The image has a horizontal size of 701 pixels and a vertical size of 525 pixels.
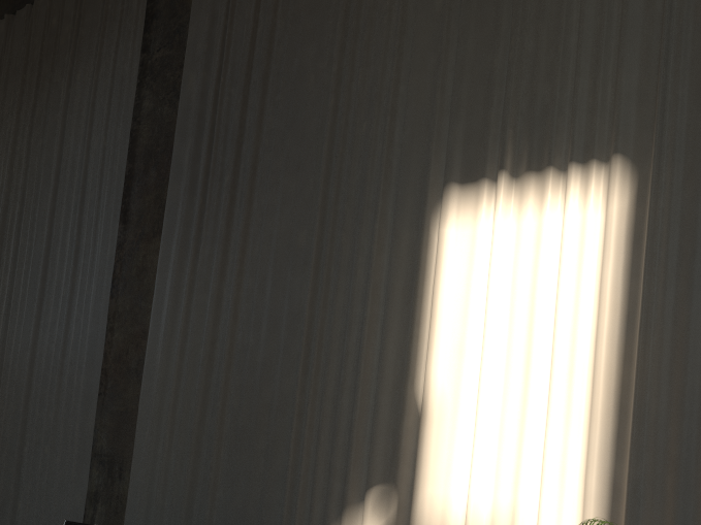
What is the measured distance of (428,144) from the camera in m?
9.16

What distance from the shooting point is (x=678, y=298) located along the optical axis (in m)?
7.26

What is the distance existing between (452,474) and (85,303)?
626 centimetres

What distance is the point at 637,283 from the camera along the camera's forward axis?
7503mm

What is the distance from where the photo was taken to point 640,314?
730 centimetres

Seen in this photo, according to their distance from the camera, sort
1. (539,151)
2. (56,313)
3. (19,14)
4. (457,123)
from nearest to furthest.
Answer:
(539,151), (457,123), (56,313), (19,14)

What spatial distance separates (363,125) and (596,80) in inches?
98.7

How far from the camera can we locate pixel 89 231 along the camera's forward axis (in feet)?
41.0

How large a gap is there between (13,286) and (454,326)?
7.84 meters

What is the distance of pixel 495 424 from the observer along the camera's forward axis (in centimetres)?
792

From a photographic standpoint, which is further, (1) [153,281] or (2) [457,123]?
(1) [153,281]

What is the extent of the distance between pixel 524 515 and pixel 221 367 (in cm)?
413

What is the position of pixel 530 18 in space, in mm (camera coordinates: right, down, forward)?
(1609, -2166, 8912)

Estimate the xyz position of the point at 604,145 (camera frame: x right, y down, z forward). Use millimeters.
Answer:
(2111, -941, 8066)

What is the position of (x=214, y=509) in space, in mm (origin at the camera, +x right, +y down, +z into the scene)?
(-1495, 2692, 9670)

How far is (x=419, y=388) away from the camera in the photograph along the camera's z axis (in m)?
8.52

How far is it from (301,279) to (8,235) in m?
6.20

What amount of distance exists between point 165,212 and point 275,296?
239cm

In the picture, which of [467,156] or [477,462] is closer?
[477,462]

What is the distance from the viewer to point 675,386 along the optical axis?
7.04 metres

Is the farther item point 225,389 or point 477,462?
point 225,389

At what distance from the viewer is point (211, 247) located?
10.8m

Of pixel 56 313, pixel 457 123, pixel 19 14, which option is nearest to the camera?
pixel 457 123
